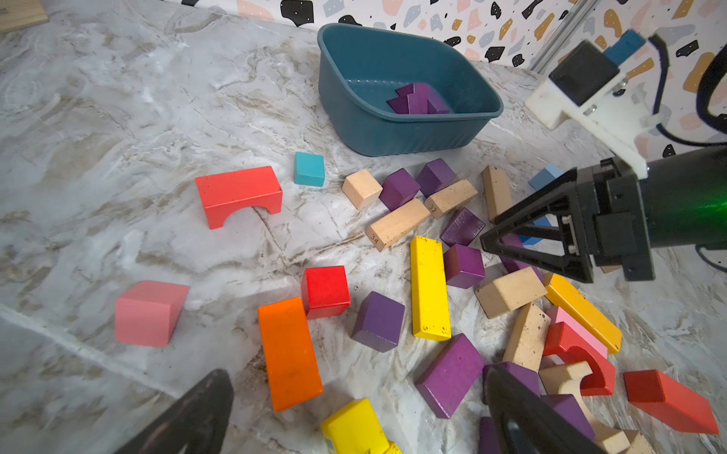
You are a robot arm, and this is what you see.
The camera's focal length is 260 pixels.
> If you subtract the horizontal image position of the purple bar near (x=445, y=383) from that of the orange block near (x=294, y=377), measured from the left edge, is the result positive?
(A) yes
(B) no
B
> If the yellow bar near (x=430, y=305) slid into the orange block near (x=294, y=377), which way would the orange block near (x=294, y=377) get knocked from the camera's view, left or right?
(A) right
(B) left
B
